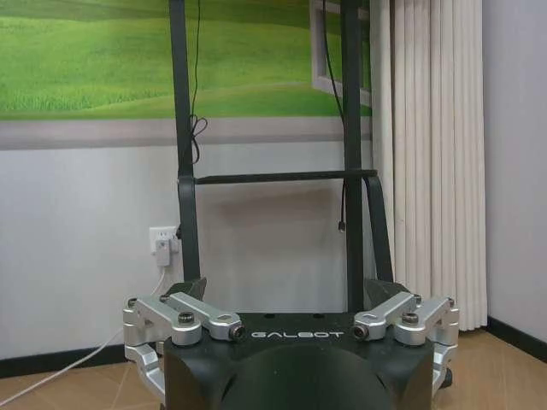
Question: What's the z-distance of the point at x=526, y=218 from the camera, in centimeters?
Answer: 101.8 cm

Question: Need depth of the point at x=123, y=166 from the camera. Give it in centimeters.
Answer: 103.0 cm

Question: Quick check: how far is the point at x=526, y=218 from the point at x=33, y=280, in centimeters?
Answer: 151.4 cm

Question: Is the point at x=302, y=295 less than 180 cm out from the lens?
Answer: yes

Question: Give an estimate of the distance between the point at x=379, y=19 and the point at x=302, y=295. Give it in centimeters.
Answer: 93.5 cm

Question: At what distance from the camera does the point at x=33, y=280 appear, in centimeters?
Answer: 100.9 cm

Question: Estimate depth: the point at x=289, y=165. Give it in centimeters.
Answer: 113.2 cm

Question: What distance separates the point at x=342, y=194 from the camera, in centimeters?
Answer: 109.3 cm

